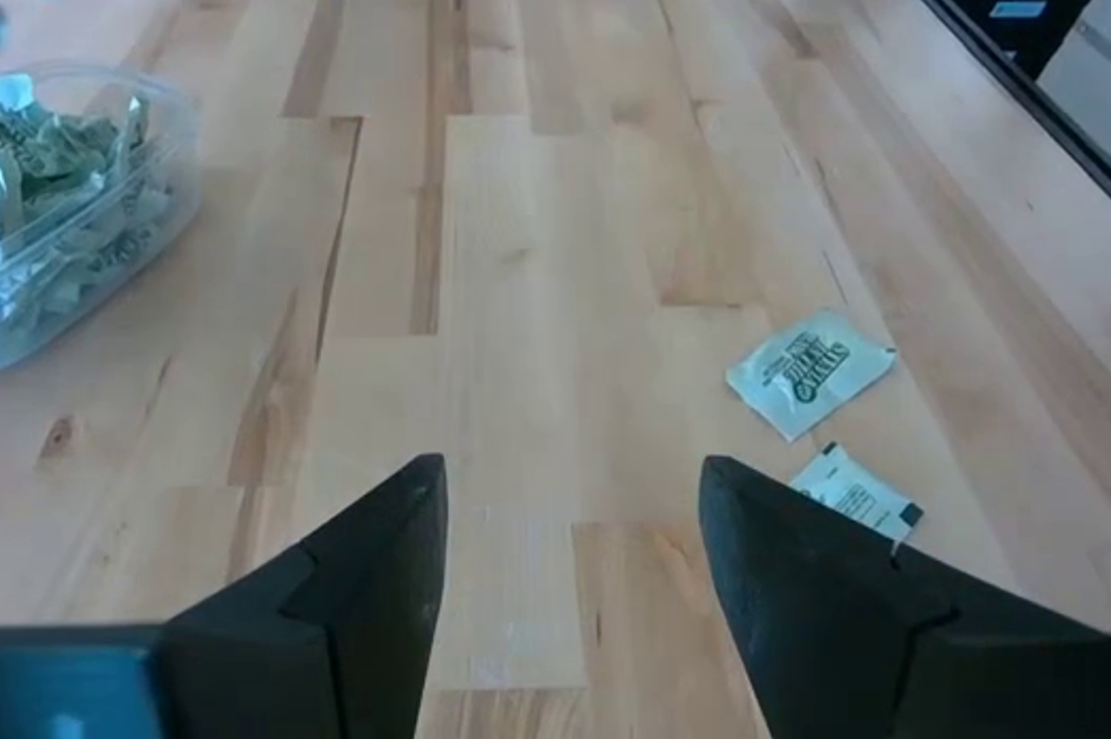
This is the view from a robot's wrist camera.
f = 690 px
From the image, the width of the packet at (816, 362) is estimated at 1.3 in.
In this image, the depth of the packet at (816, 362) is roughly 10.0 in.
